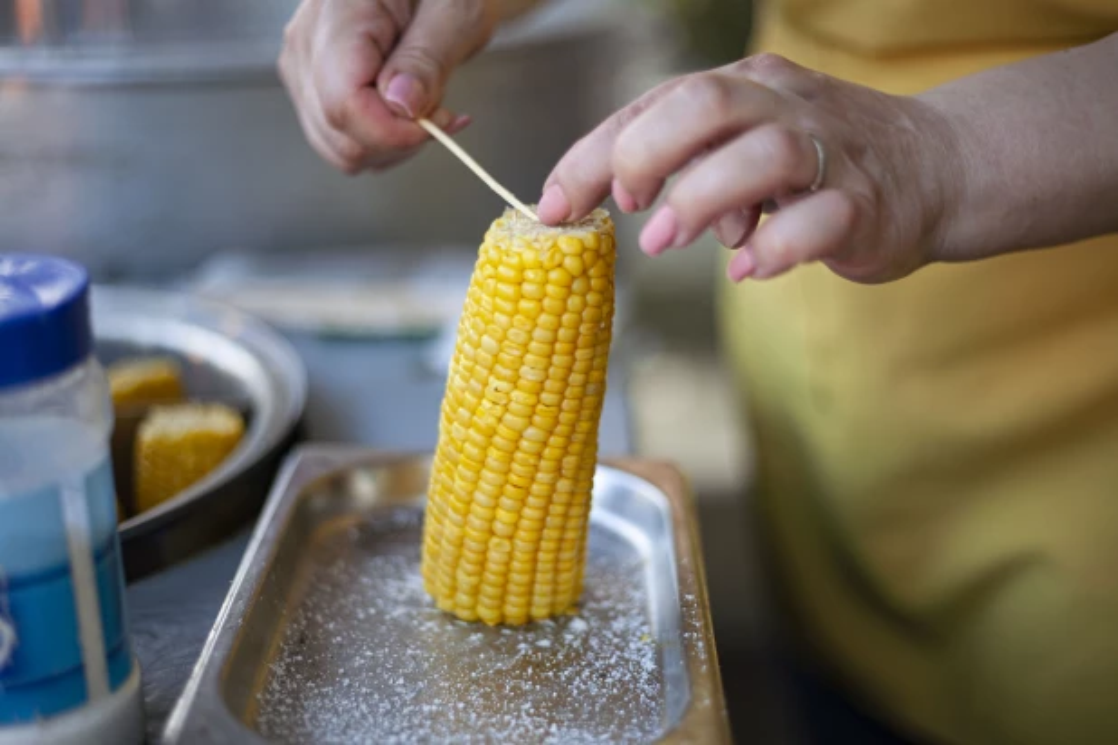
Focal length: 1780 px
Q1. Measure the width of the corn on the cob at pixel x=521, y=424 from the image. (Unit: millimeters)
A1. 61

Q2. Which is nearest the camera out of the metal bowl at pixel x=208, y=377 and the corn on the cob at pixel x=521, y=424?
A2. corn on the cob

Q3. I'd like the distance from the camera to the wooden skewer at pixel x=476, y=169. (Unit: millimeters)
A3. 716

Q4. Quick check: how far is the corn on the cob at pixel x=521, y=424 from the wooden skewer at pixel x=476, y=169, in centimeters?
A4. 10.5

